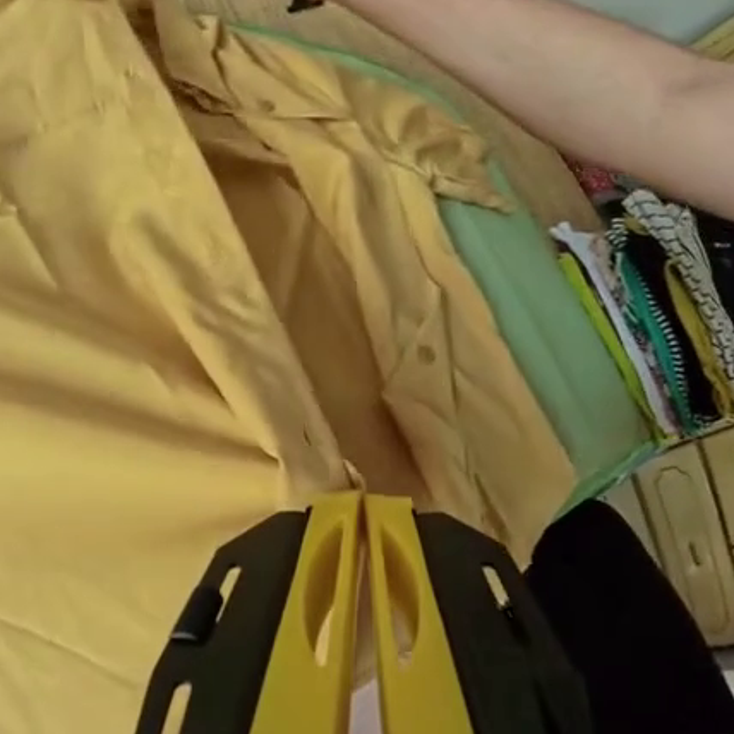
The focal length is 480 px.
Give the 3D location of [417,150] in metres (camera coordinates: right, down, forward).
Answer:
(0.056, -0.249, 0.536)

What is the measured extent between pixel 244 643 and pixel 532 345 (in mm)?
463

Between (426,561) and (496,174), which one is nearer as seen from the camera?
(426,561)

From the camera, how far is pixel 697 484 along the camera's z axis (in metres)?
1.18

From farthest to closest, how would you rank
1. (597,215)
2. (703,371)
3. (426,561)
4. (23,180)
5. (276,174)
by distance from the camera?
1. (597,215)
2. (703,371)
3. (276,174)
4. (23,180)
5. (426,561)

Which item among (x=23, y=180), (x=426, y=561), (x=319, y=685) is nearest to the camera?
(x=319, y=685)

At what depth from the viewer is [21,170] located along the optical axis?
0.25 meters

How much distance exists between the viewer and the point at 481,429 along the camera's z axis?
1.199 feet

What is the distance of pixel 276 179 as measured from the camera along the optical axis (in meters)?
0.38

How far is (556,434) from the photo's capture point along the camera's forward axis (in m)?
0.43

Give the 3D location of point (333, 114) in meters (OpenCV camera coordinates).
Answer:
(-0.033, -0.265, 0.480)

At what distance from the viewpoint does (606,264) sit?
0.64m

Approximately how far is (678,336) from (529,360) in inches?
10.75

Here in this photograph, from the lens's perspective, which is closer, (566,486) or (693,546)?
(566,486)

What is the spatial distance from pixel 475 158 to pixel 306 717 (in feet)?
2.22

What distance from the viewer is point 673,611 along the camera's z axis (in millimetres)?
336

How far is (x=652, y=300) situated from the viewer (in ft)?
1.94

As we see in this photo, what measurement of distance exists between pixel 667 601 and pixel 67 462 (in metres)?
0.46

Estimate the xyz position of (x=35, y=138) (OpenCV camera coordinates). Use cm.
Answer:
(-21.4, -17.0, 27.0)

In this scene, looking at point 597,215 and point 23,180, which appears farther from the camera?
point 597,215

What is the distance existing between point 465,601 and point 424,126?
24.05 inches

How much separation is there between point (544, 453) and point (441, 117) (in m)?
0.46

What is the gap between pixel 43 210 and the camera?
24.9 cm
